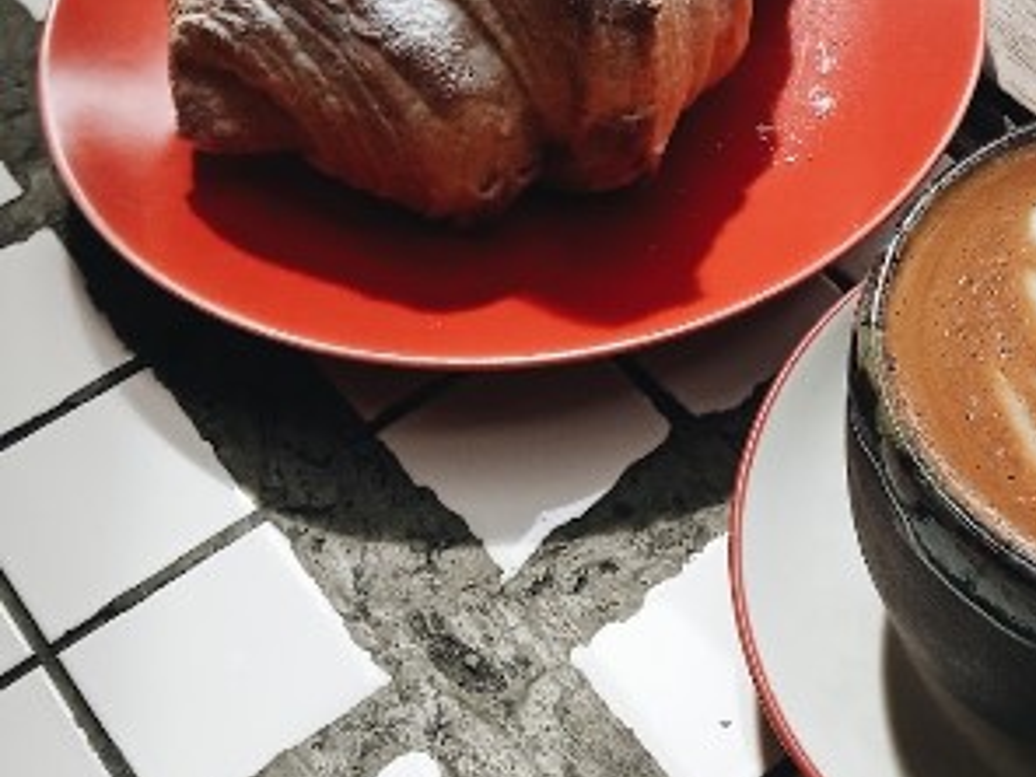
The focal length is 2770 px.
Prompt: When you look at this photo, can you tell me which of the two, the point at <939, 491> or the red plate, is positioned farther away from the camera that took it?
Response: The red plate

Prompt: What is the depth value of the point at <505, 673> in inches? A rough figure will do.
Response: 20 inches

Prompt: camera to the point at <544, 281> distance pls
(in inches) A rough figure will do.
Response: 22 inches

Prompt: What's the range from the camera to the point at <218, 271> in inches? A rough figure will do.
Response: 22 inches

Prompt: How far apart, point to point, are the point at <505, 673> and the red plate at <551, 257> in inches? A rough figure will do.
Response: 4 inches

